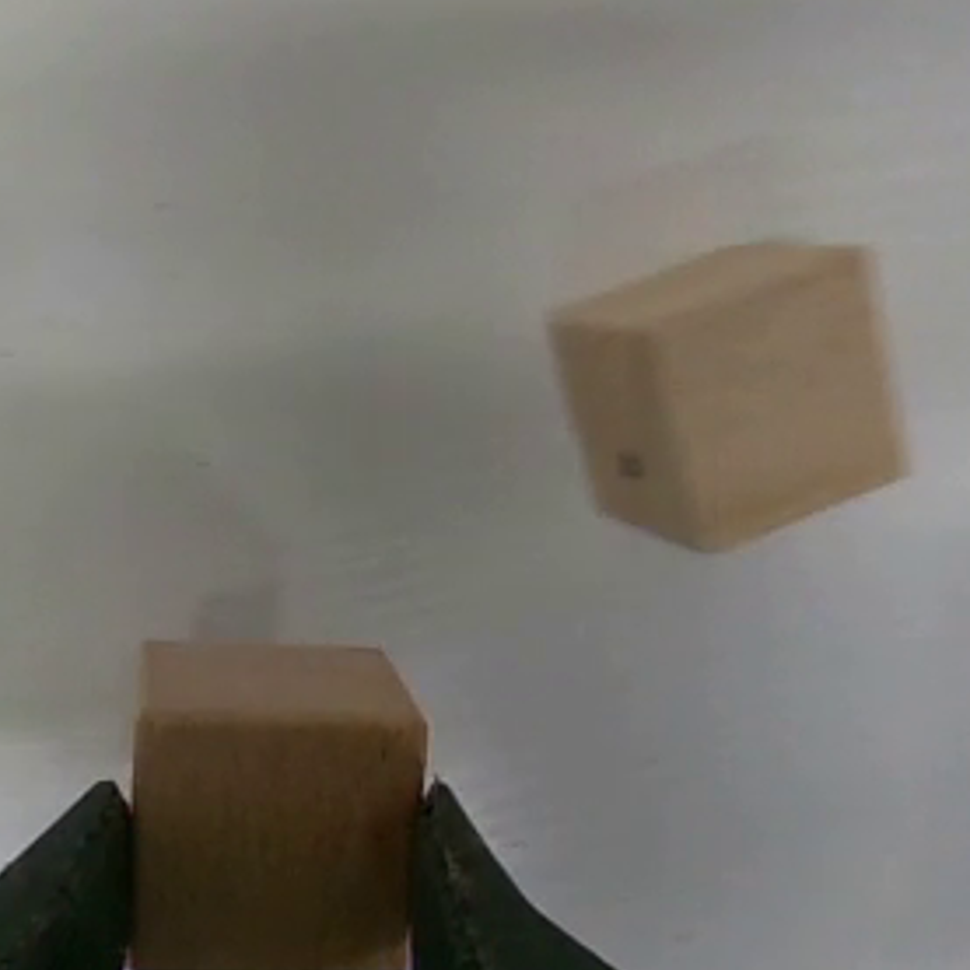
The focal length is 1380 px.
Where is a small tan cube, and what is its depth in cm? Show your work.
Position in the image: (723, 376)
Edges: (582, 439), (885, 355)
Apparent size = √((885 − 582)² + (439 − 355)²) = 314 px
Physical size ≈ 3.8 cm
Depth = focal length × physical size / apparent size = 1380 × 3.8 / 314 = 16.7 cm
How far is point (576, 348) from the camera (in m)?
0.177
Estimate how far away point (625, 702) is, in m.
0.201
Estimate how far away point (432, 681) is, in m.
0.193
